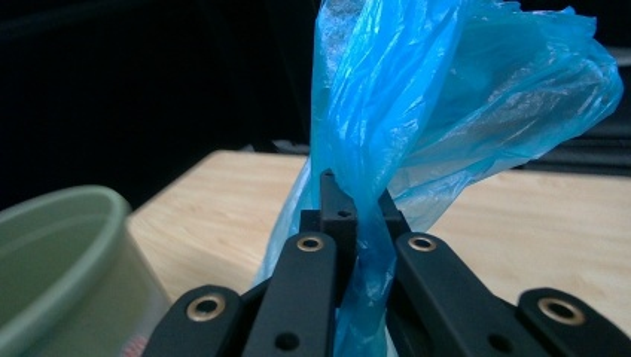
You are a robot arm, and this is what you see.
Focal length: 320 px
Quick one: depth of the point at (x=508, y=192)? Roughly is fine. The z-distance from the camera to the point at (x=508, y=192) is 44 cm.
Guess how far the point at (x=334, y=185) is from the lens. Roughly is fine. In this image, the depth of the point at (x=334, y=185) is roughly 10 cm.
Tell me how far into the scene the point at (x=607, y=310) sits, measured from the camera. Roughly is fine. From the viewpoint of this photo, the point at (x=607, y=310) is 28 cm away.
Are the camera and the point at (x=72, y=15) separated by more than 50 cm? Yes.
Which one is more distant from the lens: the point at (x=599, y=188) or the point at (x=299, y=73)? Comparing how far the point at (x=599, y=188) and the point at (x=299, y=73) are from the camera, the farther is the point at (x=299, y=73).
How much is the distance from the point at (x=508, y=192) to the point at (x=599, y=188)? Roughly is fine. In the real scene, the point at (x=508, y=192) and the point at (x=599, y=188) are separated by 10 cm, point to point.
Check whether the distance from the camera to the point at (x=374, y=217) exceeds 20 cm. No.
